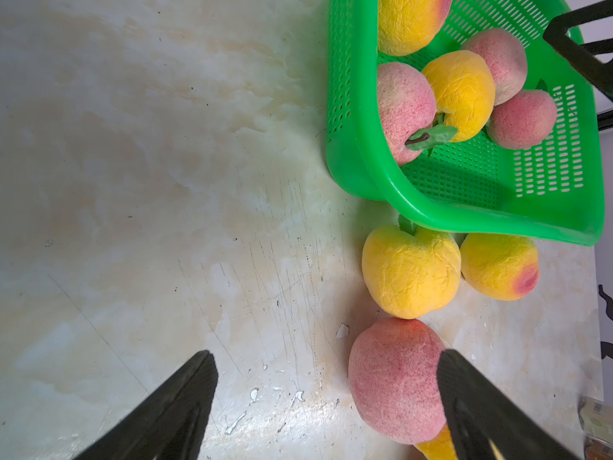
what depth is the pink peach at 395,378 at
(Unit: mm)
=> 167 mm.
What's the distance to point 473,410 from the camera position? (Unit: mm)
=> 69 mm or so.
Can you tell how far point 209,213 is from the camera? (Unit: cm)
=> Roughly 17.7 cm.
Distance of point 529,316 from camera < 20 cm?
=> no
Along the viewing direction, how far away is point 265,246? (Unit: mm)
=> About 193 mm from the camera.
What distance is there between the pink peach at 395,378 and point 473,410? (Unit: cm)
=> 10.8 cm or so.
